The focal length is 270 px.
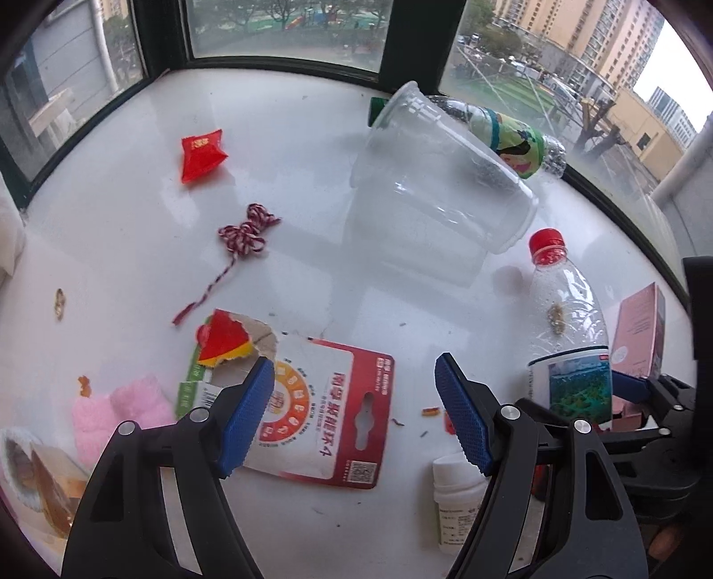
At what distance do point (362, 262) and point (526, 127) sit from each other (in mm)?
224

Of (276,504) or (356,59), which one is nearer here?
(276,504)

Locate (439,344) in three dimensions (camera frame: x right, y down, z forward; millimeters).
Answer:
(55, 35, 167)

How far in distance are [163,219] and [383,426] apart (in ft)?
0.74

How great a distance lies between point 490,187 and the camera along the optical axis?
166mm

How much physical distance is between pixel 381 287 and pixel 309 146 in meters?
0.16

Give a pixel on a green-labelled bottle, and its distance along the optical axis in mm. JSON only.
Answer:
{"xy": [512, 139], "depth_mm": 201}

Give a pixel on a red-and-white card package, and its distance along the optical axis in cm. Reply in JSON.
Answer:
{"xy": [325, 413], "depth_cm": 13.2}

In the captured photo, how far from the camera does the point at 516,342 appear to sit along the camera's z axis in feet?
0.57

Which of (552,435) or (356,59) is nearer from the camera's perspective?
(552,435)

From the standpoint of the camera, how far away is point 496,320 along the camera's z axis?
17.8cm

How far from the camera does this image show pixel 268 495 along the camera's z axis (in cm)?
11.8

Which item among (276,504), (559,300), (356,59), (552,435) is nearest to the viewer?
(552,435)

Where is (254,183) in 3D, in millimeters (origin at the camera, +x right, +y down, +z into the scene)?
(-83, -89, 207)

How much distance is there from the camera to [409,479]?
130 mm

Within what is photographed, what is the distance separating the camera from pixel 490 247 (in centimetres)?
18.6

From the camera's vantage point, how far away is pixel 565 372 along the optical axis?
0.386 ft

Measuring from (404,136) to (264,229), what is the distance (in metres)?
0.12

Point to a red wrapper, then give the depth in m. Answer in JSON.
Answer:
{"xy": [200, 153], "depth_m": 0.197}

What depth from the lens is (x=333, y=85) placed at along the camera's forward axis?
29.7cm

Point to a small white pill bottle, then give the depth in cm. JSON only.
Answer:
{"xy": [458, 503], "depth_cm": 10.3}

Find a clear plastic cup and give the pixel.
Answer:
[441, 178]

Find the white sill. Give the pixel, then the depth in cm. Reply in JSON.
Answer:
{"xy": [312, 132], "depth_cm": 24.3}
